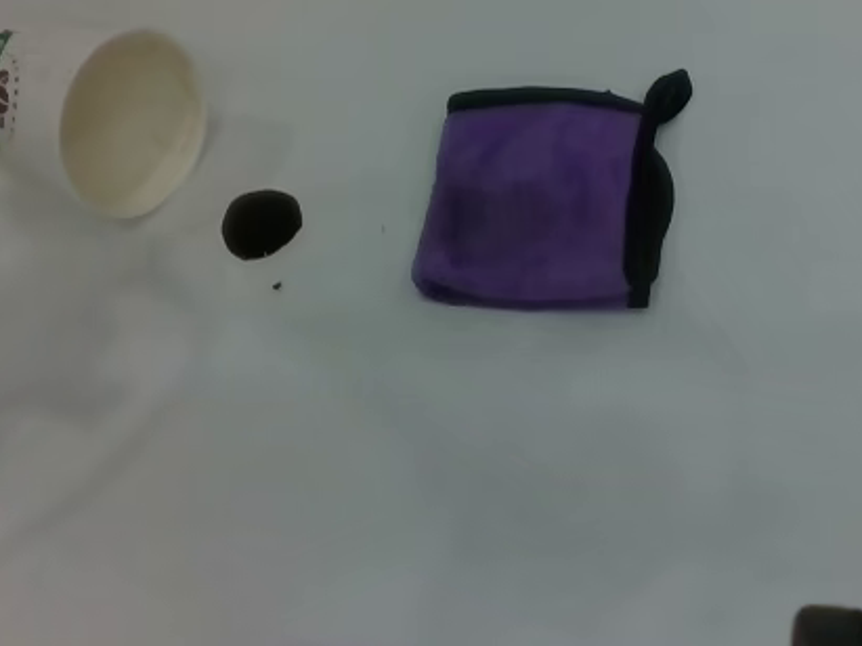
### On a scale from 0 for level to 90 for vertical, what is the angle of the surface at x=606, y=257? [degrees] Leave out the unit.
5

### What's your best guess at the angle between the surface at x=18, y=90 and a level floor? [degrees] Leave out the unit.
39

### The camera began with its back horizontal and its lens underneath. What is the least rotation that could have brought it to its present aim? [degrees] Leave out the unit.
34

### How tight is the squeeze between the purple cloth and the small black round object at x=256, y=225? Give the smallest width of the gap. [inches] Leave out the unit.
2.5

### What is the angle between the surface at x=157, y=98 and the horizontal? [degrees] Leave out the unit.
80

